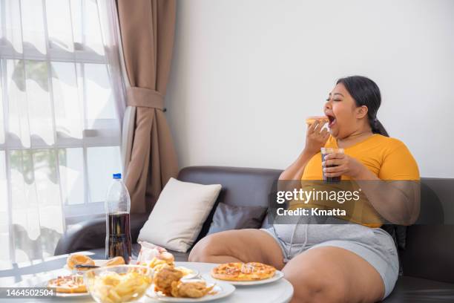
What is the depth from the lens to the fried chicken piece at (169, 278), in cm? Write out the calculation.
Opposite edges: (172, 266), (157, 291)
True size across the line of sight ≈ 7.5 cm
Size in pixels = √((172 - 157)² + (291 - 266)²) = 29 px
Focal length ≈ 530 px
Distance = focal length · true size / size in pixels = 530 · 7.5 / 29 = 137.1 cm
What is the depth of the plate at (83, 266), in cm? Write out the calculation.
Opposite edges: (64, 267), (107, 261)
True size across the line of sight ≈ 13.3 cm
Size in pixels = √((107 - 64)² + (267 - 261)²) = 43 px
Distance = focal length · true size / size in pixels = 530 · 13.3 / 43 = 163.9 cm
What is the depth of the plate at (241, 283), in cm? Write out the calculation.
Opposite edges: (205, 276), (283, 276)
True size across the line of sight ≈ 21.4 cm
Size in pixels = 283 - 205 = 78 px
Distance = focal length · true size / size in pixels = 530 · 21.4 / 78 = 145.4 cm
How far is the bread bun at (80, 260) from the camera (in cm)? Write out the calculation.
Opposite edges: (66, 266), (93, 260)
True size across the line of sight ≈ 8.4 cm
Size in pixels = √((93 - 66)² + (266 - 260)²) = 28 px
Distance = focal length · true size / size in pixels = 530 · 8.4 / 28 = 159.0 cm
